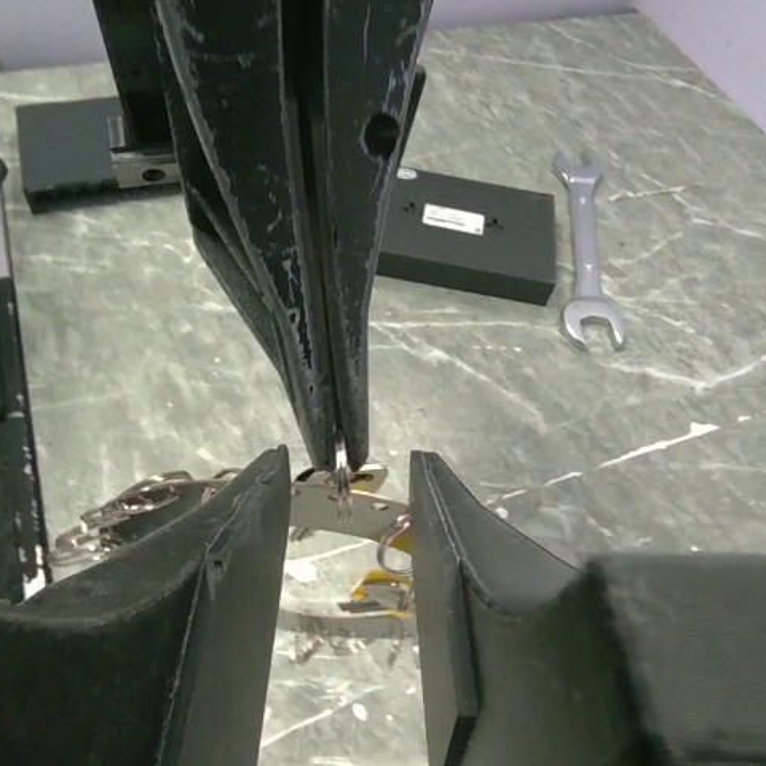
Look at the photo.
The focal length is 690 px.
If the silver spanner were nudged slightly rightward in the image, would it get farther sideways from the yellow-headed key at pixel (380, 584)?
yes

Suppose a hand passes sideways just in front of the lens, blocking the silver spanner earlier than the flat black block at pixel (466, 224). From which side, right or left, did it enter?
right

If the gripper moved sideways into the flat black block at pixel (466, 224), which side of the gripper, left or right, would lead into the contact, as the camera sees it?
right

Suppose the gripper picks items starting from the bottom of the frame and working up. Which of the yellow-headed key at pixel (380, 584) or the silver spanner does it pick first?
the yellow-headed key

